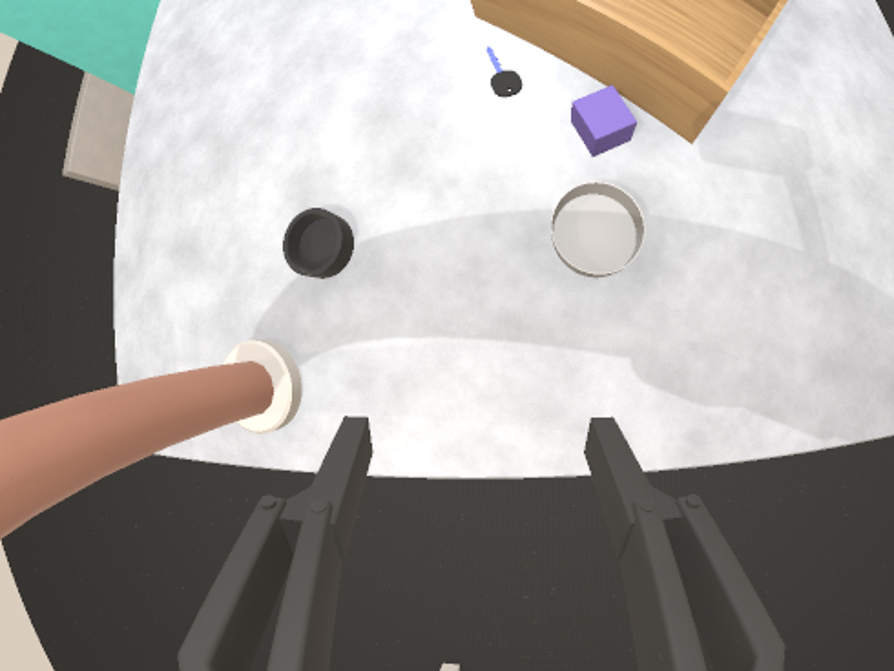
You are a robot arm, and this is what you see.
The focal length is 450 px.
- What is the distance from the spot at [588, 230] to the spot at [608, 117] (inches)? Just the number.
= 4
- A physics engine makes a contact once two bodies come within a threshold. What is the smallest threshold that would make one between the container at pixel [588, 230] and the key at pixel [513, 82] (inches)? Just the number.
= 4
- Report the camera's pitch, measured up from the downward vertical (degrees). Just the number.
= 14
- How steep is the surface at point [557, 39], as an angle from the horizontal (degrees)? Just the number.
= 90
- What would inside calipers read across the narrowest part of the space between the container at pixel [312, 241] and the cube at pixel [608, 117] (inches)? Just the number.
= 8
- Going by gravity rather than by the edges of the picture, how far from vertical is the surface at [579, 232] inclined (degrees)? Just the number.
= 90
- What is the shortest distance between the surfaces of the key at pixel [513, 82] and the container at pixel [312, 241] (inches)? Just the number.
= 7
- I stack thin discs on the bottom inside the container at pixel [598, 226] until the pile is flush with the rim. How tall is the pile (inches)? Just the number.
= 1
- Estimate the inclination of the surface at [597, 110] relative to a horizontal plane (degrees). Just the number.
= 0
